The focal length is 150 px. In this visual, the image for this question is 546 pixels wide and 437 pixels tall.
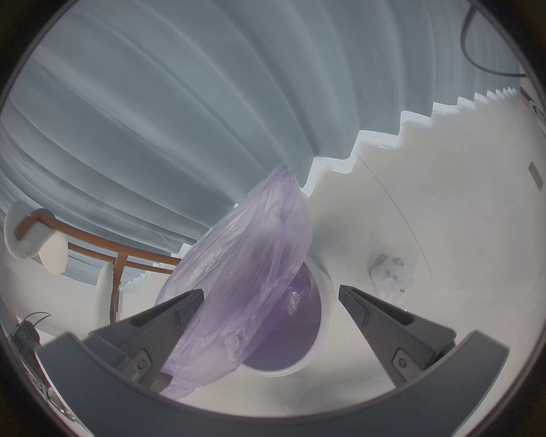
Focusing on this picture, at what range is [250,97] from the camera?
0.788 ft

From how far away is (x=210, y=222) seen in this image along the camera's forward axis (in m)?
0.553

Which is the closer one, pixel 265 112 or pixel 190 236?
pixel 265 112

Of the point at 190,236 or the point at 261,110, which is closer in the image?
the point at 261,110

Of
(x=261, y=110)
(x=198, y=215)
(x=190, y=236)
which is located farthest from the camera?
(x=190, y=236)

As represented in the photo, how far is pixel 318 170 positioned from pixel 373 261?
13.30 inches

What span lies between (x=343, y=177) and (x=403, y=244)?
25.9 centimetres

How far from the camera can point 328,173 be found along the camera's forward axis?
463 millimetres

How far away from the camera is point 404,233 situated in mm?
284

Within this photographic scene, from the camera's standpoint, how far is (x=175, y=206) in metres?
0.434

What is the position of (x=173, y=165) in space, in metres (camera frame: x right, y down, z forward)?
(-0.319, -0.175, 0.404)

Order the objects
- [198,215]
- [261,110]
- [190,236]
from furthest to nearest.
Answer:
[190,236] → [198,215] → [261,110]

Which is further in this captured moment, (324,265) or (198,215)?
(198,215)

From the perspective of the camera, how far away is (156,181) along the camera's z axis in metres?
0.373

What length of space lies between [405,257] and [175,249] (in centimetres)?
103.0

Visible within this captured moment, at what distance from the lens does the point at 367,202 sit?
1.190ft

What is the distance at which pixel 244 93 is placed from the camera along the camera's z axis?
22.8 centimetres

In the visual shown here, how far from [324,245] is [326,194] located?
0.521ft

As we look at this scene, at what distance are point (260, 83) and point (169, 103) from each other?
21.2 centimetres

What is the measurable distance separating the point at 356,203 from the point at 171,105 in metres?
0.536

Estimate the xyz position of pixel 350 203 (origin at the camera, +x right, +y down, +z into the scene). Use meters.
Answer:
(0.221, -0.045, 0.390)

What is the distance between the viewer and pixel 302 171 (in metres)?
0.457

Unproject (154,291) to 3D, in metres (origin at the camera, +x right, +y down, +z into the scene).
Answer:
(-0.854, 0.518, 0.826)
